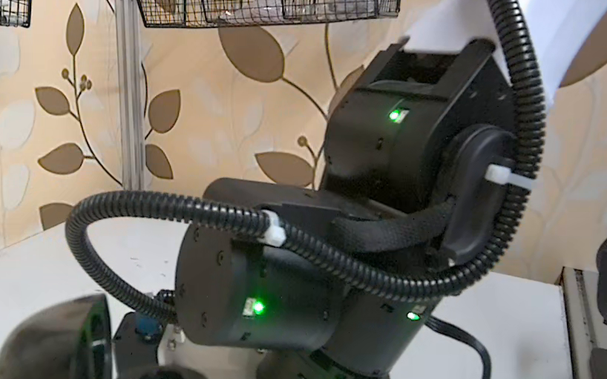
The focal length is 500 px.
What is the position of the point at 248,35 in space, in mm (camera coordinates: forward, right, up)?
(861, -99, 248)

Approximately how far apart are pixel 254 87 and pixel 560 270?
1.648ft

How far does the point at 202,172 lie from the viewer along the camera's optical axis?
957 mm

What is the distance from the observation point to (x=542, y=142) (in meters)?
0.24

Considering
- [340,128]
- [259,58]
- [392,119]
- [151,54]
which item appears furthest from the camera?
[151,54]

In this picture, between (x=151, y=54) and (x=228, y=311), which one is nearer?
(x=228, y=311)

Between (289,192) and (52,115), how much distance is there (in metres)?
0.70

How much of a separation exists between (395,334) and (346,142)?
9.1 centimetres

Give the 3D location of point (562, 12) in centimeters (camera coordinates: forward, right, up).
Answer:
(26.0, 10.8, 7.4)

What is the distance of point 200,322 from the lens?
21.9 centimetres

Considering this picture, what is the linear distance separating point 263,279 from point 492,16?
0.484ft

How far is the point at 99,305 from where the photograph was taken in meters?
0.09

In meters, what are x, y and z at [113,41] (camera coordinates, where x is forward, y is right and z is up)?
(0.908, -0.367, 0.271)

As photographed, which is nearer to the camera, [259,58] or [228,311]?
[228,311]

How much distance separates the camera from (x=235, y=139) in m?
0.91

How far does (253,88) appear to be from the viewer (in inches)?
34.60

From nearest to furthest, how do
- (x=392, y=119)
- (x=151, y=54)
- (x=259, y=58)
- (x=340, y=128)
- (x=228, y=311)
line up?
(x=228, y=311) < (x=392, y=119) < (x=340, y=128) < (x=259, y=58) < (x=151, y=54)

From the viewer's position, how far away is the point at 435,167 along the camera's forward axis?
24.0 cm

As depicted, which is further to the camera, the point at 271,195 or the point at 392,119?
the point at 392,119

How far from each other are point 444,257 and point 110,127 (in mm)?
827

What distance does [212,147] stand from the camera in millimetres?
936

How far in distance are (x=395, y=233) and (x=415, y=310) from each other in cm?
4.0

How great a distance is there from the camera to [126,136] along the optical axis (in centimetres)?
96.5
